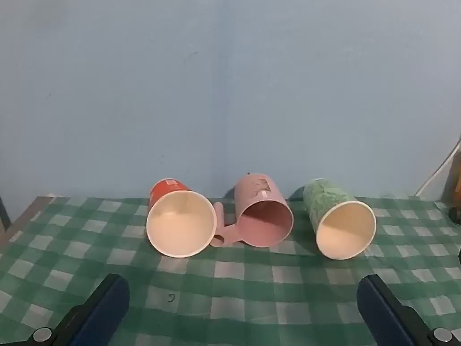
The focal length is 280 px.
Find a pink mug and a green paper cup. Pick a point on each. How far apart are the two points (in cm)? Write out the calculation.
Pink mug: pixel (264, 217), depth ≈ 39.9 cm
Green paper cup: pixel (344, 224), depth ≈ 38.1 cm
Gap in the image plane ≈ 11.6 cm
Depth gap = 39.9 - 38.1 = 1.8 cm
Distance = sqrt(gap in the image plane^2 + depth gap^2) = sqrt(11.6^2 + 1.8^2) = 11.7 cm
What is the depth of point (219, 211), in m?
0.410
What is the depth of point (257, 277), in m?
0.320
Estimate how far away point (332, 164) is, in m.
0.477
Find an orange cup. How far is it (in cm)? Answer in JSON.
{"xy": [182, 217], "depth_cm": 37.2}
